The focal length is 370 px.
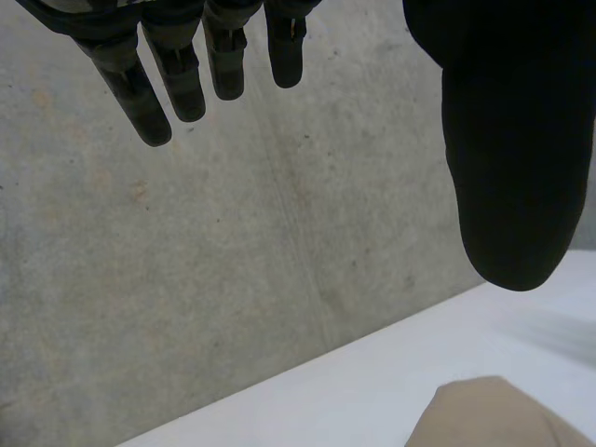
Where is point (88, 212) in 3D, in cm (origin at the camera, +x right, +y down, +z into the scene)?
(-35.3, -2.3, 61.2)

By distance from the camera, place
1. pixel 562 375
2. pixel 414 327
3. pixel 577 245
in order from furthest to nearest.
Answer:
pixel 577 245
pixel 414 327
pixel 562 375

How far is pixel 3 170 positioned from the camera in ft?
1.889

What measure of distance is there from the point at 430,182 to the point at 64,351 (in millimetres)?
773

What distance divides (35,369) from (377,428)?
0.547 meters

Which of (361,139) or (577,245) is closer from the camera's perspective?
(361,139)

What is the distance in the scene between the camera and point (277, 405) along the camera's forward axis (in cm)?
61.0

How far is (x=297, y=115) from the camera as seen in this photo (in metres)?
0.717

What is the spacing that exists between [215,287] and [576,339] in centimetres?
62.6

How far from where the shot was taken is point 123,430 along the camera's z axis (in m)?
0.628

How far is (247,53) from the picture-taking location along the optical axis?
2.265 ft

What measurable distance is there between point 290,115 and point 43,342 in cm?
58.4

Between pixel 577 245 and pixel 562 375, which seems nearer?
pixel 562 375

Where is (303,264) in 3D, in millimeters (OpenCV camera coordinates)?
(8, 74, 723)

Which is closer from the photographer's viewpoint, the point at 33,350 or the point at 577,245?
the point at 33,350

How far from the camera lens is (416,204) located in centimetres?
79.7

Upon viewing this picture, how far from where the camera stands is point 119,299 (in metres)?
0.626

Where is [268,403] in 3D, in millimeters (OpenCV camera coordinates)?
(-52, 303, 623)

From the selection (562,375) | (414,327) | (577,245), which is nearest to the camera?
(562,375)

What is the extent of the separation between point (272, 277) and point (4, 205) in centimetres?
45.7

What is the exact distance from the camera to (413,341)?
0.690 meters

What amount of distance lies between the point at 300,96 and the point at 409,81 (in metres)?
0.254

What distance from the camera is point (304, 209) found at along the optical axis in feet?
2.371
